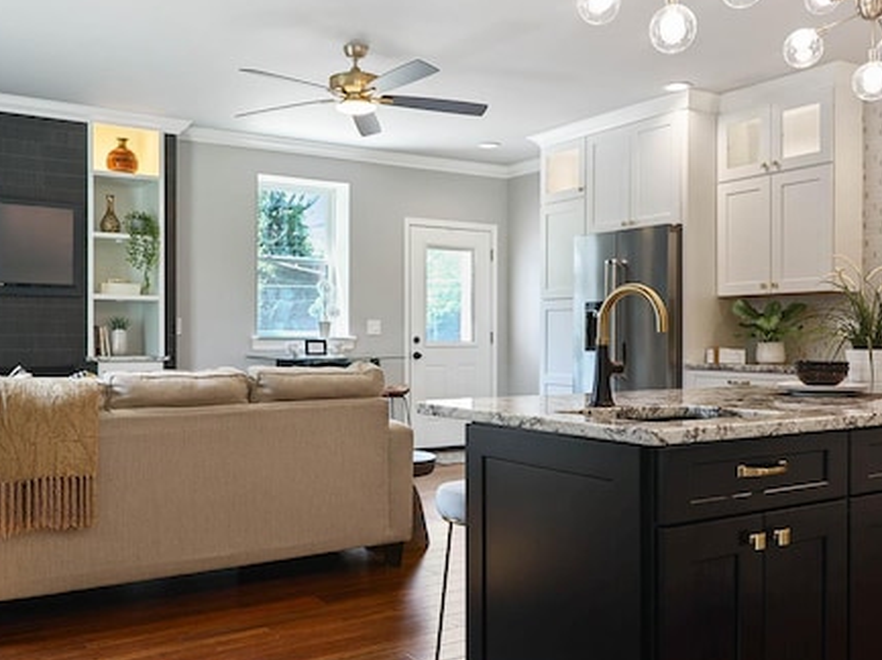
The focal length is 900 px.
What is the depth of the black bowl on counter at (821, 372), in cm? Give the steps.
Opposite edges: (795, 372), (848, 372)
True size ≈ 16.4 cm
Apparent size = 848 - 795 = 53 px
Depth = focal length * true size / apparent size = 900 * 16.4 / 53 = 278.5 cm
